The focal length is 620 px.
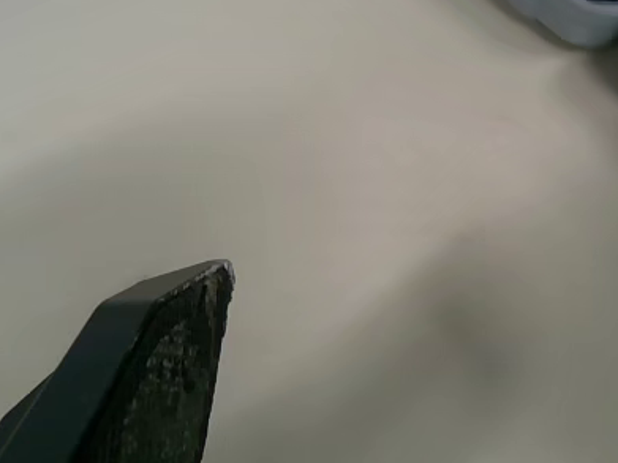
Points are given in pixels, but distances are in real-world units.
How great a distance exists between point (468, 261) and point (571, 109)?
0.209 ft

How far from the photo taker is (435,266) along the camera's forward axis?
15.1 centimetres

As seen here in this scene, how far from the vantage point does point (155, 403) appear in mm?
72

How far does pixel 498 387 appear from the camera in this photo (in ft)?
0.44

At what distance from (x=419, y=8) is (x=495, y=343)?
114 mm

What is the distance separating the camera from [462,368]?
0.14 metres

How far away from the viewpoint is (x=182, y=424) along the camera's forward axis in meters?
0.08

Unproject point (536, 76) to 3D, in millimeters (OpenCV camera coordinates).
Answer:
(70, -48, 183)

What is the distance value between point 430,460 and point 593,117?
112 mm

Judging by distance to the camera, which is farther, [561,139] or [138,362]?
[561,139]

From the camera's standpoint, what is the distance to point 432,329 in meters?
0.14

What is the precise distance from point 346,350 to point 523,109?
0.09 meters

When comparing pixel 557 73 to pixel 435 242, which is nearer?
pixel 435 242

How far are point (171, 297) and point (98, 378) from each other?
0.053ft

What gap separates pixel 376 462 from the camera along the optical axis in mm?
126

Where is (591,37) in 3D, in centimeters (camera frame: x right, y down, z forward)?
(9.0, -6.2, 18.7)

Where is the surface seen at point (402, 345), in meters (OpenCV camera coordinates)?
(0.021, 0.026, 0.140)

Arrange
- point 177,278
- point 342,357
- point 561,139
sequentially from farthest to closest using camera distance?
point 561,139, point 342,357, point 177,278

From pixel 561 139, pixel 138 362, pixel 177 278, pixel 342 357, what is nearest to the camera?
pixel 138 362

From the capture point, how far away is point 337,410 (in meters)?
0.13

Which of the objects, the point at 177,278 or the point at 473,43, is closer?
the point at 177,278

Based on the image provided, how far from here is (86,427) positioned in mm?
60
